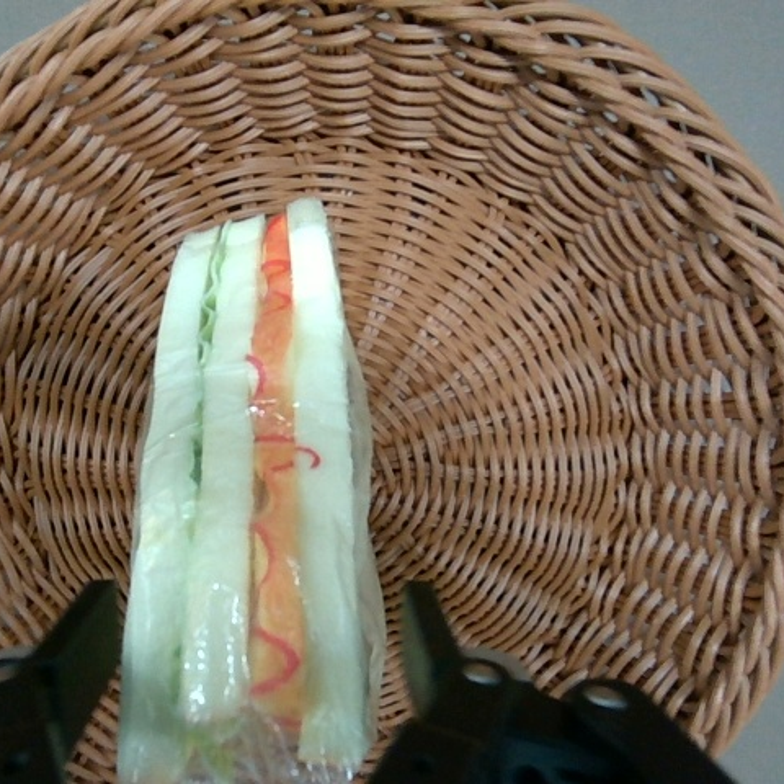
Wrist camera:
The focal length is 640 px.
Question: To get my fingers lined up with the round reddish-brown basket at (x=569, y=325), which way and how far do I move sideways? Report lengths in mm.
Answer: right: 99 millimetres

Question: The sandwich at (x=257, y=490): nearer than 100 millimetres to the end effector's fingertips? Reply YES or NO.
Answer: YES

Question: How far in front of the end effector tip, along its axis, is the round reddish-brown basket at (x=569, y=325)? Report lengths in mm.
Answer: 59 millimetres

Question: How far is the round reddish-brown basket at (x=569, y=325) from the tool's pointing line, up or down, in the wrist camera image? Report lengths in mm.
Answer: up: 68 millimetres

